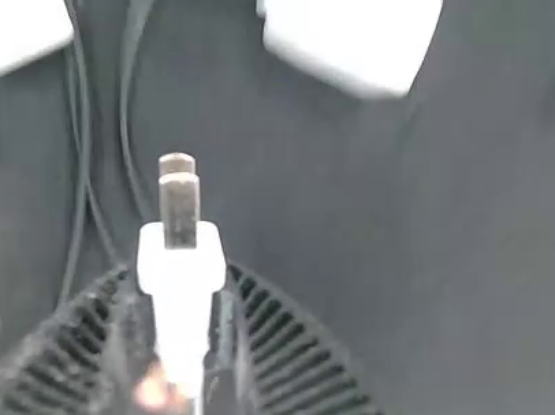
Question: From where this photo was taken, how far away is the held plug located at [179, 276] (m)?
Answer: 0.116 m from the camera.

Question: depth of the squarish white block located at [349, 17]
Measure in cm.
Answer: About 21.2 cm.

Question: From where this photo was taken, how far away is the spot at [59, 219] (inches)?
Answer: The depth is 8.0 in.

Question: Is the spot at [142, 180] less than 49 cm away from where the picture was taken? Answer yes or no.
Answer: yes

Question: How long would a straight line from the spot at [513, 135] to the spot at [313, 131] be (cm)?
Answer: Approximately 9.7 cm.

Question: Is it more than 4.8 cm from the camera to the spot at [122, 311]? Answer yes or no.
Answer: yes

